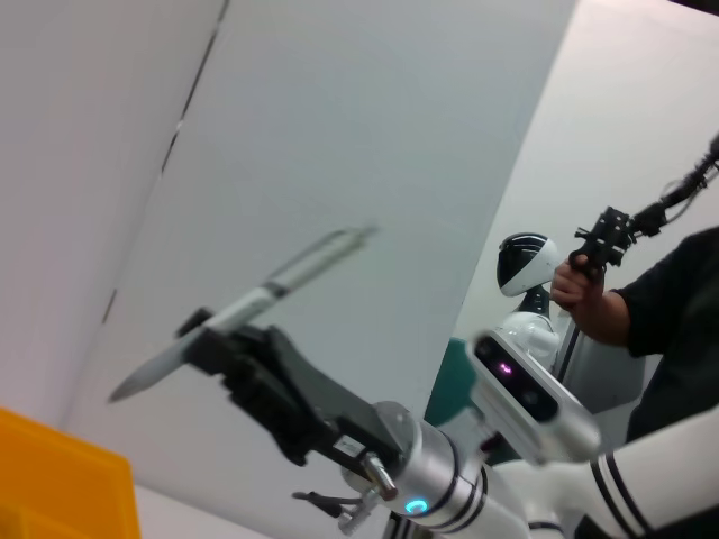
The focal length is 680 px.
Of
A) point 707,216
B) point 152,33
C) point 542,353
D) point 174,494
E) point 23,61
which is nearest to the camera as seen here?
point 23,61

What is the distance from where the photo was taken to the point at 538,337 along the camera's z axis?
77.64 inches

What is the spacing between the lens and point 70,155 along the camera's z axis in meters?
0.625

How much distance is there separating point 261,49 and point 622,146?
7.486 ft

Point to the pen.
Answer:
[264,297]

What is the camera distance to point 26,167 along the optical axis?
56.9cm

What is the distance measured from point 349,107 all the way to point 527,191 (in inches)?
81.91

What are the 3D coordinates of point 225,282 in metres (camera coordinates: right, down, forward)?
(-0.151, 0.012, 0.817)

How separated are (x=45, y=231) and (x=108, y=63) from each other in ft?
0.540

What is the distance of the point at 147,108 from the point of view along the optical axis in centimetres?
73.4

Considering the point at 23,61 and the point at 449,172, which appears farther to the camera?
the point at 449,172

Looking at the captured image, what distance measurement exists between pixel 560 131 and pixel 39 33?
8.275ft

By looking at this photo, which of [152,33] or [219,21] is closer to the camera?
[152,33]

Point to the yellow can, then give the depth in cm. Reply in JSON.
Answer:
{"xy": [56, 477], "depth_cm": 50.1}

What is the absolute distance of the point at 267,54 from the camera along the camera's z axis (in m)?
0.819

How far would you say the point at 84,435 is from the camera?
82.0 centimetres

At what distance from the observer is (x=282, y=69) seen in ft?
2.686

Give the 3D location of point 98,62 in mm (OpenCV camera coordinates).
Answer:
(-224, -187, 613)

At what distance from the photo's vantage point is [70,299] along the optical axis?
72.8 centimetres
